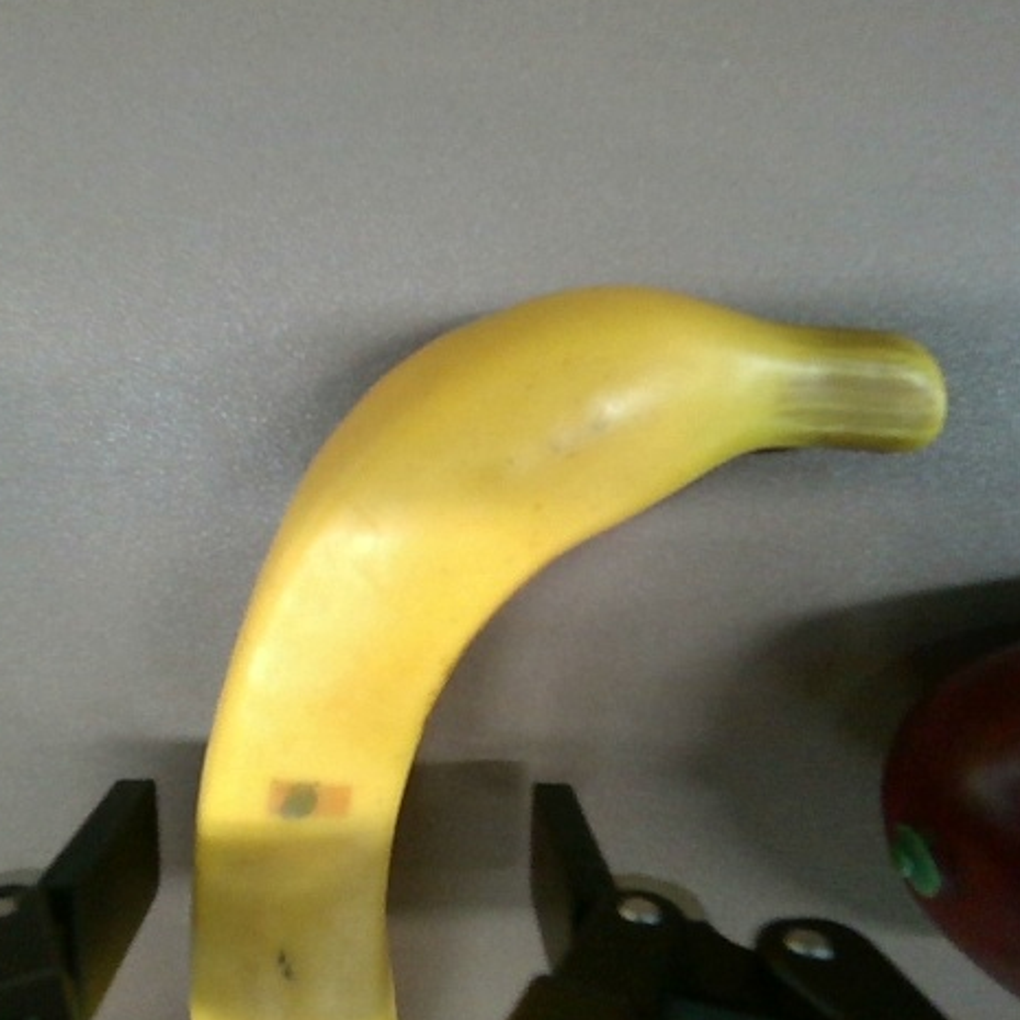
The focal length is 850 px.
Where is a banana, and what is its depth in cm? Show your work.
Location: (411, 560)
Edges: (193, 927), (741, 314)
Apparent span = √((741 − 193)² + (927 − 314)²) = 822 px
Real span ≈ 12.4 cm
Distance = focal length × real span ÷ apparent span = 850 × 12.4 ÷ 822 = 12.8 cm
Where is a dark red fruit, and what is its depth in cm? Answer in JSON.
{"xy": [1003, 847], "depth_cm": 10.9}
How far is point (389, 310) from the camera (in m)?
0.150
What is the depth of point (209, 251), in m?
0.152
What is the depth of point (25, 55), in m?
0.152
